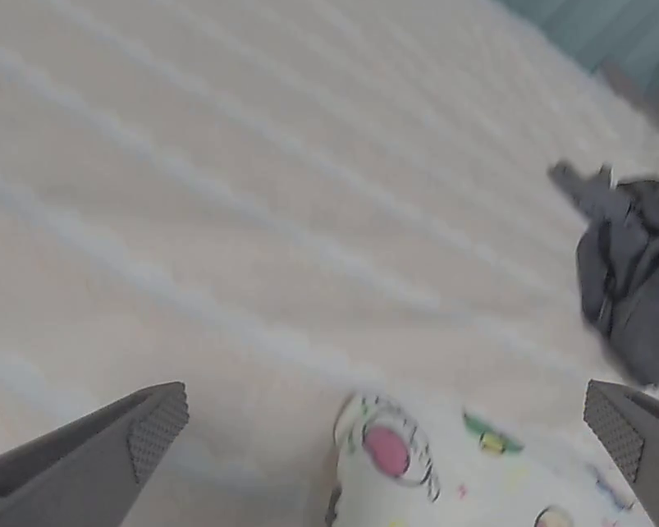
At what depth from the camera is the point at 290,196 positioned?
0.997 feet

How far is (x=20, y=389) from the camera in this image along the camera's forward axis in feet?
0.577

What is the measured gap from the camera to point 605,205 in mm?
515

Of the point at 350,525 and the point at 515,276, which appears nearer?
the point at 350,525

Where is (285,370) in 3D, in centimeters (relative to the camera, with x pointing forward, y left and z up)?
(24.6, 2.6, -6.1)

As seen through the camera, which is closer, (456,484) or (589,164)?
(456,484)

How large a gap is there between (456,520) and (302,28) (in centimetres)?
44.7

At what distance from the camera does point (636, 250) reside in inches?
18.04

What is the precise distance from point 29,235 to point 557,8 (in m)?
1.616

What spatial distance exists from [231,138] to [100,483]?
263 mm

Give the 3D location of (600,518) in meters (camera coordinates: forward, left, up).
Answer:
(0.222, -0.162, -0.170)

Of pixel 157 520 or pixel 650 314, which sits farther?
pixel 650 314

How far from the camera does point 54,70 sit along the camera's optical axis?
251 millimetres

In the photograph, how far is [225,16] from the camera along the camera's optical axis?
36.1cm

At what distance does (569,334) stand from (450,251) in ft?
0.511

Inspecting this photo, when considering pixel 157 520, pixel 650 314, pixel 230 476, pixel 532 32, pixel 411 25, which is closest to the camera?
pixel 157 520

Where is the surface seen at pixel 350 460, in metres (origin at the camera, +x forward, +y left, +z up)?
(0.209, -0.009, -0.099)

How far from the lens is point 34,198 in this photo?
215 mm

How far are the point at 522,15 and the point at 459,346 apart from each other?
1.427 m

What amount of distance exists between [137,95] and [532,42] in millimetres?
936

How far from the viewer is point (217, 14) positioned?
1.173 ft

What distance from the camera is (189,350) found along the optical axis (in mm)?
226

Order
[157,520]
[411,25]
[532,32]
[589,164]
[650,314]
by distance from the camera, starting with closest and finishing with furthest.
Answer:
[157,520] → [650,314] → [411,25] → [589,164] → [532,32]
